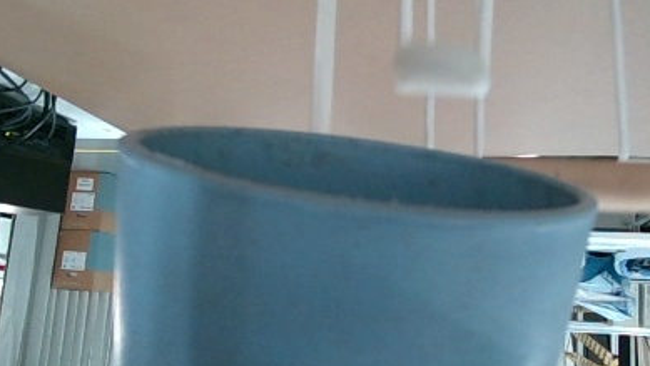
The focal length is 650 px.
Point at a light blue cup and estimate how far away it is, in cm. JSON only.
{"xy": [346, 306], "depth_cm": 7.6}
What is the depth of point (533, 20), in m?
0.460
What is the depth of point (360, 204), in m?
0.073
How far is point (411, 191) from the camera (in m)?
0.138
